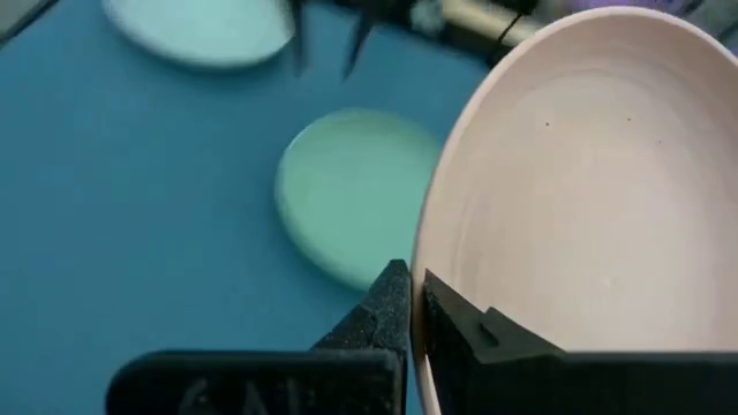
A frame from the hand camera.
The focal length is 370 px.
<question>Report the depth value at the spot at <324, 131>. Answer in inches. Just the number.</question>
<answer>14.8</answer>
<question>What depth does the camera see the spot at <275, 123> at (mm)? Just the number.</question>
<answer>389</answer>
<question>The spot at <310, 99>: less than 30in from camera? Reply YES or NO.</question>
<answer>YES</answer>
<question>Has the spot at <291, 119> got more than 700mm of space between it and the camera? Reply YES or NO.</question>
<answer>NO</answer>
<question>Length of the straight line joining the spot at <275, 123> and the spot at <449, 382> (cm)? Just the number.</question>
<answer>35.8</answer>
